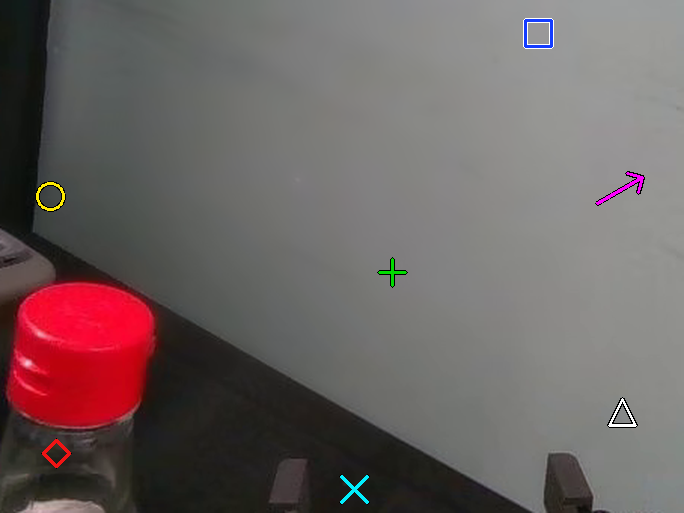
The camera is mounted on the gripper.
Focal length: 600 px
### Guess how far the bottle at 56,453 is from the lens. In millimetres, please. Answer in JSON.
{"value_mm": 144}

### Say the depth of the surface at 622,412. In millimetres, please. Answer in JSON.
{"value_mm": 637}

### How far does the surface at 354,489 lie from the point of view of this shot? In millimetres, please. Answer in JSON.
{"value_mm": 352}

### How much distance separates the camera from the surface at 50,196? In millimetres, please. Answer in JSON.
{"value_mm": 934}

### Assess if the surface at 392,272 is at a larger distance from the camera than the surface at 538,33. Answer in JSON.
{"value": true}

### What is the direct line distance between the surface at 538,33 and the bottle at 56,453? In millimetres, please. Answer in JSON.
{"value_mm": 579}

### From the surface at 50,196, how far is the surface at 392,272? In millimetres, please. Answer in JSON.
{"value_mm": 558}

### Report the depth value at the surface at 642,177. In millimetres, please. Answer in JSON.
{"value_mm": 572}

